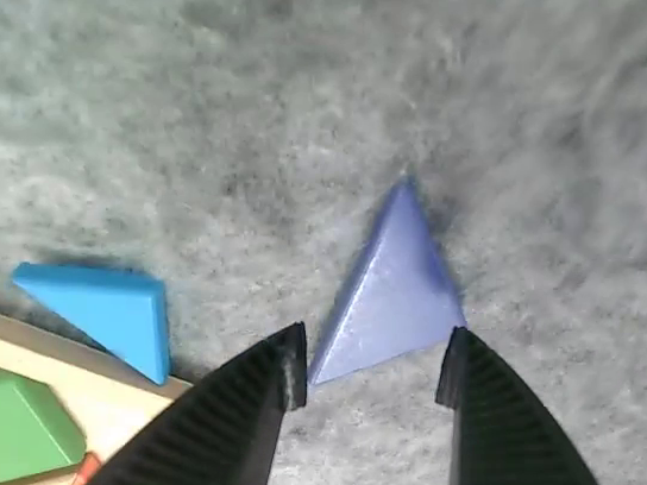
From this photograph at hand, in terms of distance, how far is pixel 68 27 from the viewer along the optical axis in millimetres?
111

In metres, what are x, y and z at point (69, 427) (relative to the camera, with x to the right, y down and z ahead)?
(-0.076, 0.055, 0.162)

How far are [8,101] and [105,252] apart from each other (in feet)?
0.133

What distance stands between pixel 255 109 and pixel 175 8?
25 millimetres

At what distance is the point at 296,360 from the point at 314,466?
0.275 feet

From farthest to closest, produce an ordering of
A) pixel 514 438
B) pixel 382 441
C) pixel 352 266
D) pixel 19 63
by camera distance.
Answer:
1. pixel 382 441
2. pixel 352 266
3. pixel 19 63
4. pixel 514 438

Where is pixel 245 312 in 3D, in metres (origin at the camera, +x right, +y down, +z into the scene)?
(-0.021, 0.019, 0.149)

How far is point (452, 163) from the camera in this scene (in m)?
0.125

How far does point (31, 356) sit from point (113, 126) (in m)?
0.066

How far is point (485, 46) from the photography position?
0.112 m

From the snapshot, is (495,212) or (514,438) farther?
(495,212)

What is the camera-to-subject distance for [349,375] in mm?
161

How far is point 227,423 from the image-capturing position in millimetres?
94

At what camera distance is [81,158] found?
12.6cm

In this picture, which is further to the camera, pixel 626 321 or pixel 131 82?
pixel 626 321

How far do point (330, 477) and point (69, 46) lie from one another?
151 millimetres

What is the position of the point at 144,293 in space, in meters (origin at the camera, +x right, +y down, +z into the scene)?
(-0.044, 0.012, 0.134)

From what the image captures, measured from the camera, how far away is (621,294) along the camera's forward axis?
14.4 centimetres

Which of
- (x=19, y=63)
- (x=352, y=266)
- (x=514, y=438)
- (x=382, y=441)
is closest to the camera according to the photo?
(x=514, y=438)

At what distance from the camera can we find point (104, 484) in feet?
0.257

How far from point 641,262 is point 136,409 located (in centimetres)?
14.1

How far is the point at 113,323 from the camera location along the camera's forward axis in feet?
0.452
